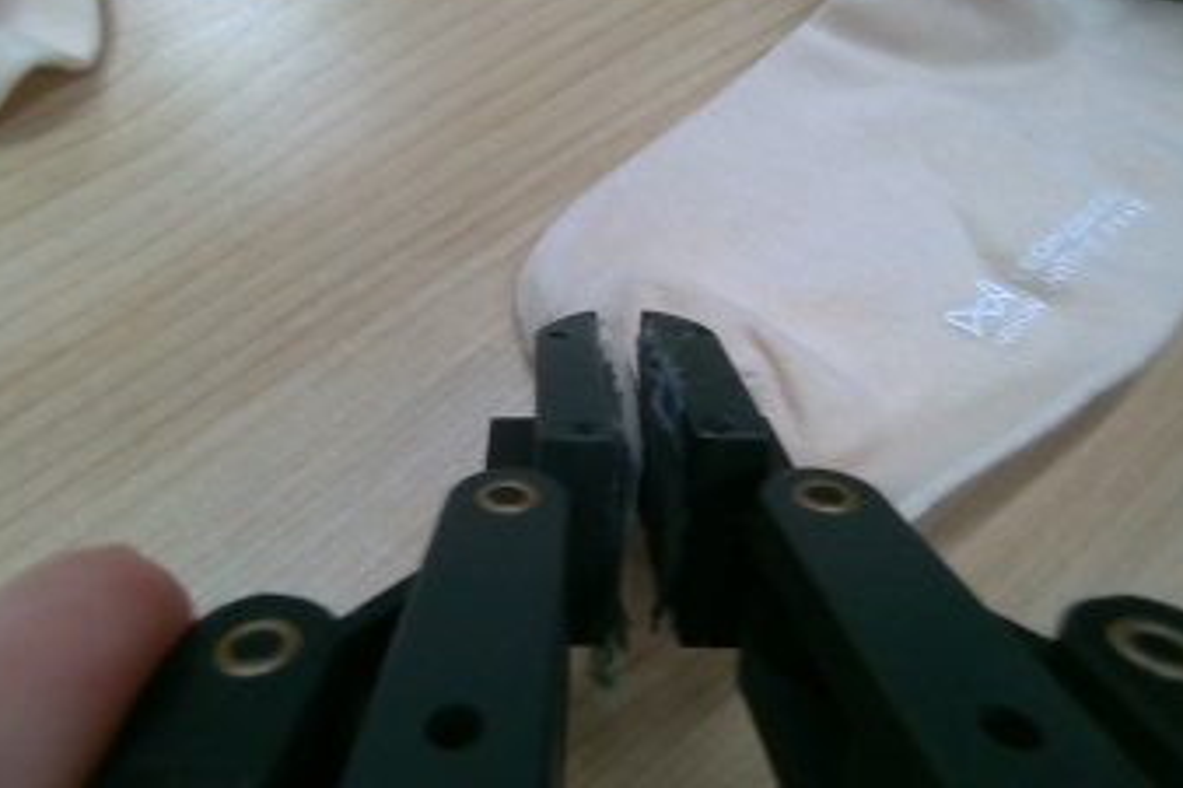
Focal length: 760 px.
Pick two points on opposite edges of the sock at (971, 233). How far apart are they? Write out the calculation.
Actual span ~ 8.5 cm
Edges: (798, 28), (1100, 387)
Span in pixels = sqrt((1100 - 798)**2 + (387 - 28)**2) = 469 px
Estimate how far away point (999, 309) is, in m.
0.11
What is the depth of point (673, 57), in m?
0.15
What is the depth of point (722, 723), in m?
0.10
